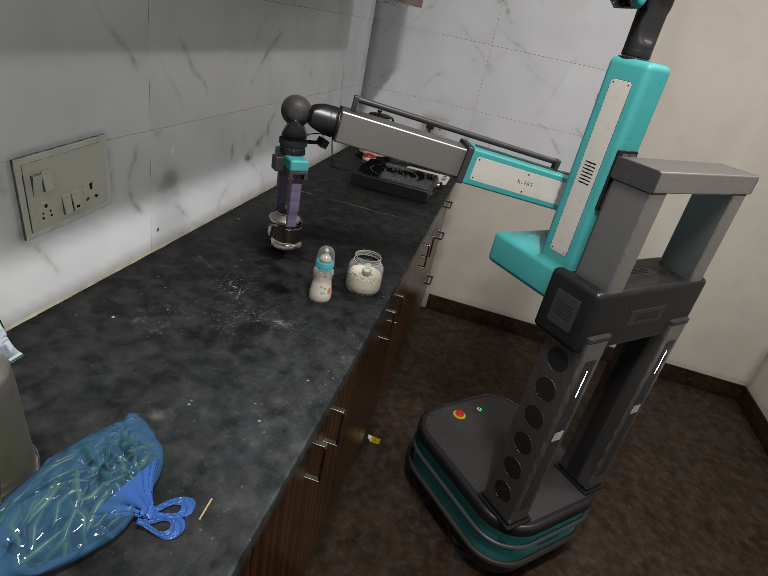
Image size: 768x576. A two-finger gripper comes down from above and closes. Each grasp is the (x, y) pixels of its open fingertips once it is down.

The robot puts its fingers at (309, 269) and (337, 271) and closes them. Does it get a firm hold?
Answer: Yes

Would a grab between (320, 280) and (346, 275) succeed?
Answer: No

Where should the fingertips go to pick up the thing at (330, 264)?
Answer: [[310, 268], [336, 273]]

